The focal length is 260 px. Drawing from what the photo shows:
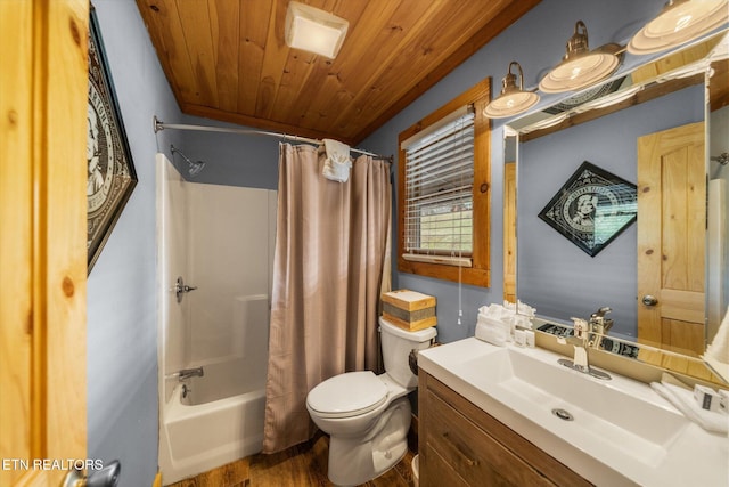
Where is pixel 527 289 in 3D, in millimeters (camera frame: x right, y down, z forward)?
(738, 206, 1180)

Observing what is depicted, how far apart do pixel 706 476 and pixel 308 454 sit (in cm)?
174

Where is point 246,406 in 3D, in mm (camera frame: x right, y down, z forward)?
(-726, 1003, 1608)

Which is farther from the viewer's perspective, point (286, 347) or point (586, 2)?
point (286, 347)

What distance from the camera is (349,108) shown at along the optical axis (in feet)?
6.64

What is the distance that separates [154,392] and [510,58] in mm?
2398

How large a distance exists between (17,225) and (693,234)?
148 cm

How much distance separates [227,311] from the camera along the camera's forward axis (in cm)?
219

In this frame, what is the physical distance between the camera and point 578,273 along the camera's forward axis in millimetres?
1021

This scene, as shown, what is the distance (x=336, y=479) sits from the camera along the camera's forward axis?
54.8 inches

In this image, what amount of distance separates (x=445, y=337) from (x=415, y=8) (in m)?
1.68

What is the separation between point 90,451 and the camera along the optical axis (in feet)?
2.46

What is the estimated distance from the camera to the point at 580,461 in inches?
23.1

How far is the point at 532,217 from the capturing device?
3.85 ft

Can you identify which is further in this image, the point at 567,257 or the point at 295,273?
the point at 295,273

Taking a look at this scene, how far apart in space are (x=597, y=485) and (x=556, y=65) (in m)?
1.33

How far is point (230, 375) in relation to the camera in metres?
2.14

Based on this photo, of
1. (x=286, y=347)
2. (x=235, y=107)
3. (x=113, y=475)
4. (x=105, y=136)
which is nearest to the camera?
(x=113, y=475)

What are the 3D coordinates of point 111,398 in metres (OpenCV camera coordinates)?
(-0.85, 0.52, 0.88)

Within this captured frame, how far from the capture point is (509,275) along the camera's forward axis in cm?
124

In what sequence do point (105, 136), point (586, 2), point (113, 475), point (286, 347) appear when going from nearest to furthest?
point (113, 475)
point (105, 136)
point (586, 2)
point (286, 347)

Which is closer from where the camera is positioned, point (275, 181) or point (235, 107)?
point (235, 107)

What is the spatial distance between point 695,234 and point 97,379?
6.02 feet
